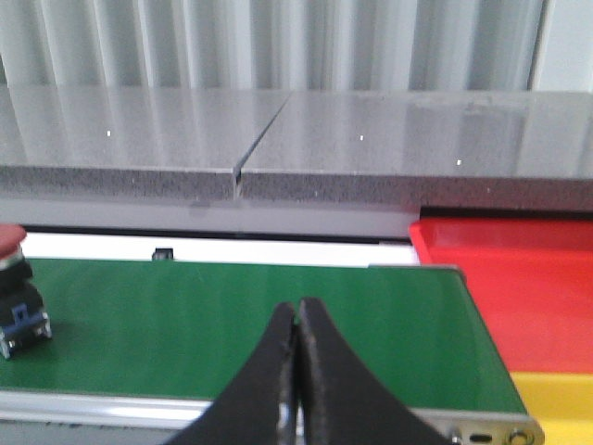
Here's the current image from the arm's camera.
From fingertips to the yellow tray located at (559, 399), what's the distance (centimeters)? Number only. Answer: 28.9
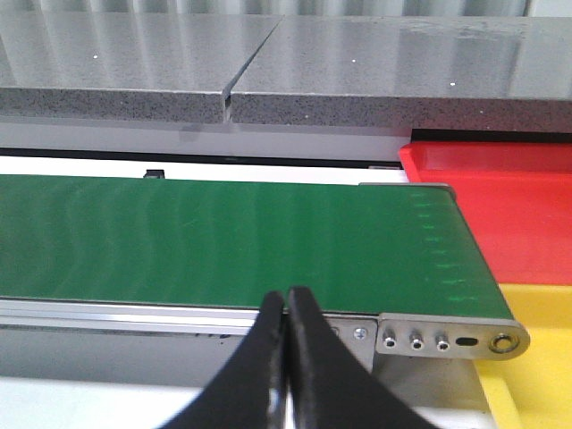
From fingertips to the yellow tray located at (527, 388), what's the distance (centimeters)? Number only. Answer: 24.0
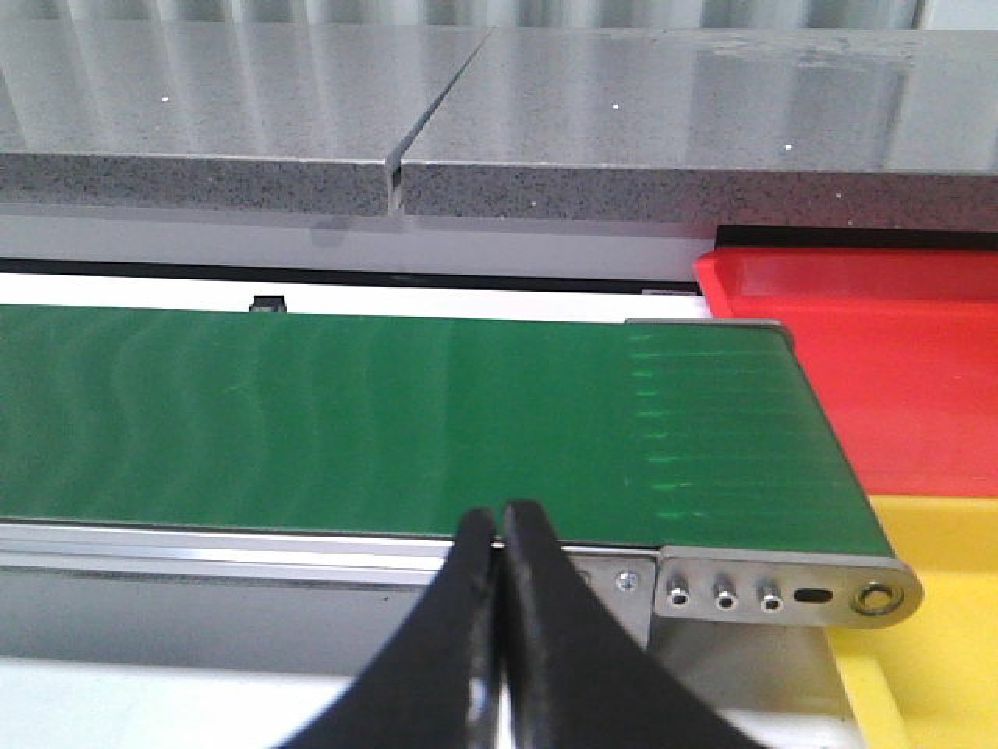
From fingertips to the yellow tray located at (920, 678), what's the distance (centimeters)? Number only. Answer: 24.0
